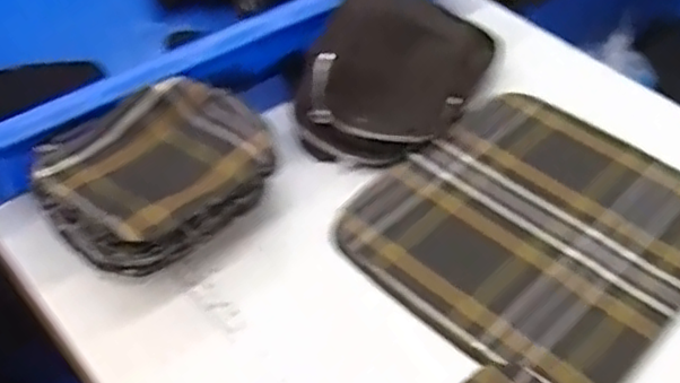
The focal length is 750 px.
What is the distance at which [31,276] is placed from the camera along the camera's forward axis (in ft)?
1.737

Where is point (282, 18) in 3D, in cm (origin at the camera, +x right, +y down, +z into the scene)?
(-4.8, -14.5, 63.6)

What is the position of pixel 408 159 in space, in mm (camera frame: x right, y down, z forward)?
(55, -25, 608)

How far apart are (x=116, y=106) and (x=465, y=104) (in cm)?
29.7

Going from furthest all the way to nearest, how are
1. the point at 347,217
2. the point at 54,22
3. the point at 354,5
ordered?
the point at 54,22, the point at 354,5, the point at 347,217

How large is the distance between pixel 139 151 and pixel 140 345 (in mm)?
141

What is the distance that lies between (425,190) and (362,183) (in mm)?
51

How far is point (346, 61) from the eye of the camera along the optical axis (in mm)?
619

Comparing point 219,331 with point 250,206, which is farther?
point 250,206

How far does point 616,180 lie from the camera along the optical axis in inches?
23.53

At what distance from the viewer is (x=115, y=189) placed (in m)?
0.524

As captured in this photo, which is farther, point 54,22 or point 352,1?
point 54,22

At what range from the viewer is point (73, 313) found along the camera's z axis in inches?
20.12

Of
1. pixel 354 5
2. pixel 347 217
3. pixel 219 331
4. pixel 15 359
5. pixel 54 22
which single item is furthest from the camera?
pixel 54 22

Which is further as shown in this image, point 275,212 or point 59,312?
point 275,212

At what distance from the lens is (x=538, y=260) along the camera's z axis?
1.748ft

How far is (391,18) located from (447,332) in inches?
10.64

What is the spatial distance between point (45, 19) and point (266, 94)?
14.46 inches

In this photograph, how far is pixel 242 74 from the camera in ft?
2.176

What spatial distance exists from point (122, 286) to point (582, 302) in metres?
0.316

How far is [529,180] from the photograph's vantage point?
0.595m

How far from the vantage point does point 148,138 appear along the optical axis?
551 mm

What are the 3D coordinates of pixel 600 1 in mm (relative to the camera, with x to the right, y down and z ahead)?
(415, -302, 1218)
